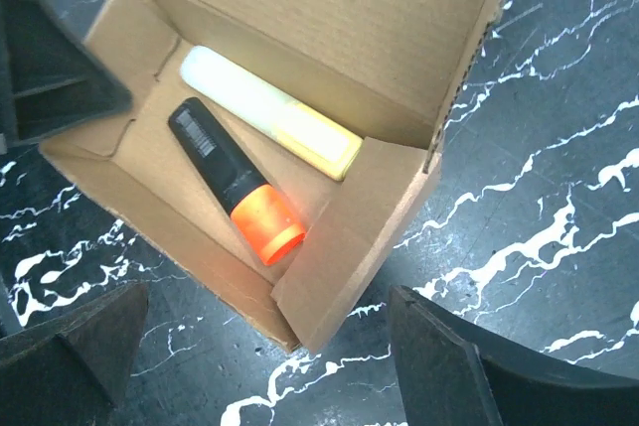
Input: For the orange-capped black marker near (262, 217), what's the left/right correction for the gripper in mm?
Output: left: 3 millimeters
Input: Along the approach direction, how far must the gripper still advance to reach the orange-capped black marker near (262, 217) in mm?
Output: about 63 millimeters
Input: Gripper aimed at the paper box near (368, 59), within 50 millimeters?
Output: no
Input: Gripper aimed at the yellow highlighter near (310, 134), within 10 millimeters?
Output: no
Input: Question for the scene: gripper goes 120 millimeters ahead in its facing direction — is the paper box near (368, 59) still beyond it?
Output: no
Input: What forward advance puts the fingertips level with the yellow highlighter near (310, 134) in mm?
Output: about 92 millimeters
